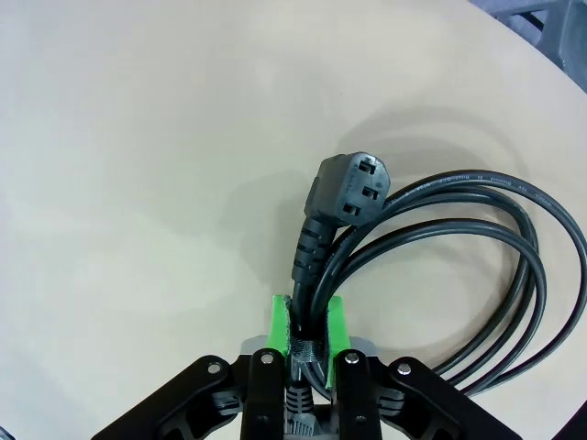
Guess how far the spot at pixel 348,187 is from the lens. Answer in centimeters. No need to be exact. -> 11 cm
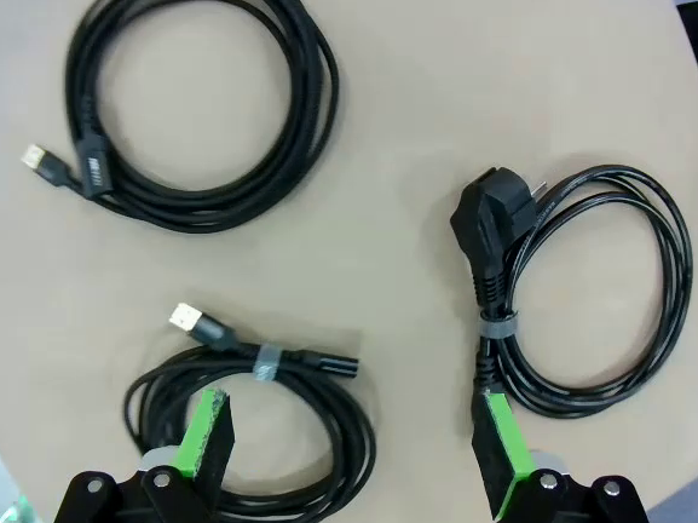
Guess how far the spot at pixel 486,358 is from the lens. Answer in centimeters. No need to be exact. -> 23 cm
